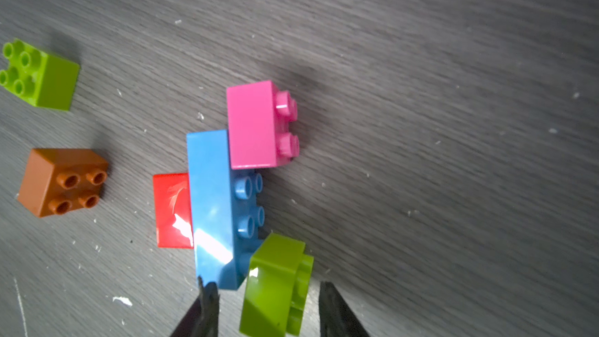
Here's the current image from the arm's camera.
To end up at the lime green square brick located at (40, 77), should the blue brick located at (228, 216) be nudged left or right? -> left
With the lime green square brick located at (40, 77) as the goal, is the required motion of the pink brick located at (262, 108) to the left or to the right in the image? -> left
Tell me whether the lime green square brick located at (40, 77) has to head closer to the camera or farther from the camera to reach the pink brick located at (262, 108). -> closer
Which direction in the image, down or up, should the blue brick located at (228, 216) be moved toward the lime green square brick located at (40, 77)? -> up
Which way, closer to the camera or farther from it, must the blue brick located at (228, 216) be carried to arrive at the lime green square brick located at (40, 77)? -> farther
